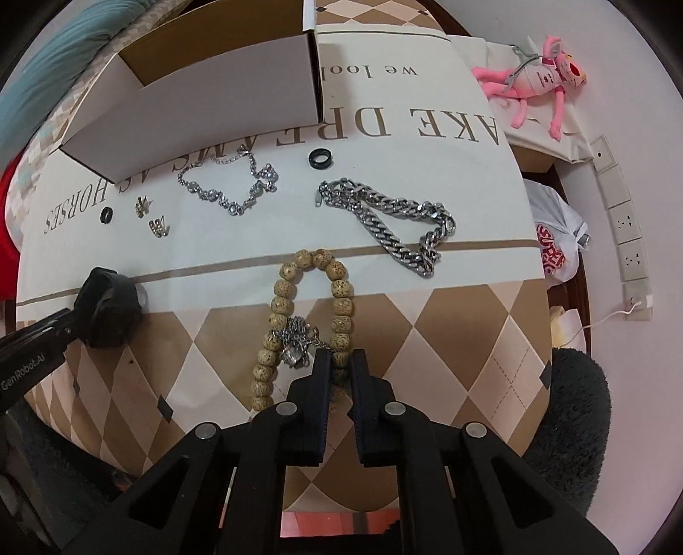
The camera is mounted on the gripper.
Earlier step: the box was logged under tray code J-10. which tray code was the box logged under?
J-10
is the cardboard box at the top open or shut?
The box is open at the top.
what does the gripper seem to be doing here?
picking up jewelry from the table
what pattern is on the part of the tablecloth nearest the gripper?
brown and white diamonds
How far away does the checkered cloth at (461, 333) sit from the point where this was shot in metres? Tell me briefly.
About 0.129 metres from the camera.
